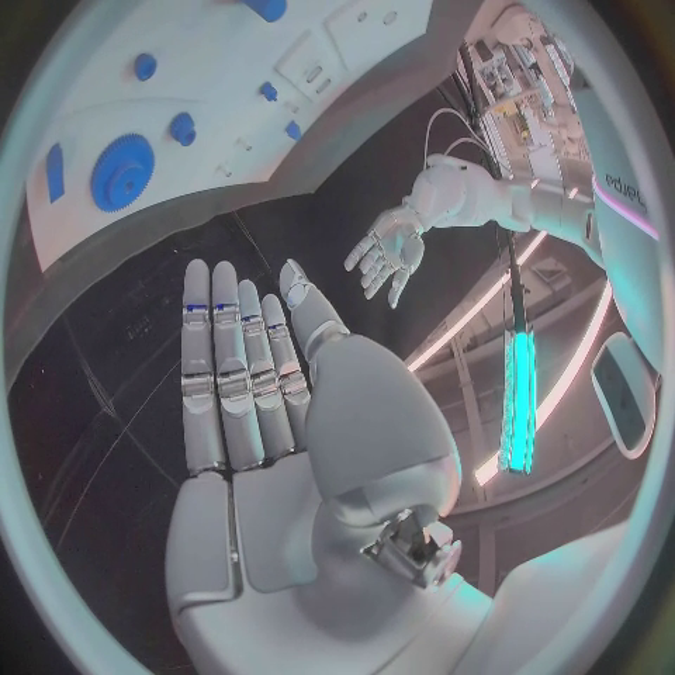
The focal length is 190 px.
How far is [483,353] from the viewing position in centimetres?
233.0

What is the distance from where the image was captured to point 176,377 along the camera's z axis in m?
0.567

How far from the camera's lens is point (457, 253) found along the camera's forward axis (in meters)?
1.086

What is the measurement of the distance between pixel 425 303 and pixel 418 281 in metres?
0.141

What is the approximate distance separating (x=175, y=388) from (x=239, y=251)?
22.54 inches

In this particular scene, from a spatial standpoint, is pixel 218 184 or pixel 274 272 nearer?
pixel 218 184

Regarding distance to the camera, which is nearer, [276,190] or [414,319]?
[276,190]

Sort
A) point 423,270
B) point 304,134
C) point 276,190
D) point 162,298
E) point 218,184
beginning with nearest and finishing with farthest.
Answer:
point 218,184
point 304,134
point 276,190
point 162,298
point 423,270

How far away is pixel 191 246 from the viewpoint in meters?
0.606

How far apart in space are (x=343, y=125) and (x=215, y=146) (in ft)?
1.110

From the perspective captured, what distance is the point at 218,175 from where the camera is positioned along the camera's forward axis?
0.207m

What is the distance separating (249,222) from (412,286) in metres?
1.008

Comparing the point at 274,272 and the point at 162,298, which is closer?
the point at 162,298

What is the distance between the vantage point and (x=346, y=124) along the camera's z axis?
34.9 centimetres

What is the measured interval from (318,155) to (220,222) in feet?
1.826

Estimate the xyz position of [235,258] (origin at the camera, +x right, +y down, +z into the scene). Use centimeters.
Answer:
(-44.6, -29.6, 79.7)

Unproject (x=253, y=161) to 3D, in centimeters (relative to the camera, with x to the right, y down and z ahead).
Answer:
(-12.8, -23.5, 24.9)

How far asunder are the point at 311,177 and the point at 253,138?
40.4 cm

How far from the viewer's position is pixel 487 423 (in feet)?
6.556

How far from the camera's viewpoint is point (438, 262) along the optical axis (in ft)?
3.581

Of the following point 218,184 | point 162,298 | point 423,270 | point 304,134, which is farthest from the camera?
point 423,270

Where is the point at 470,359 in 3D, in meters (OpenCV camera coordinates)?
(2.157, 0.278, 2.459)

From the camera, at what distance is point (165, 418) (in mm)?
506
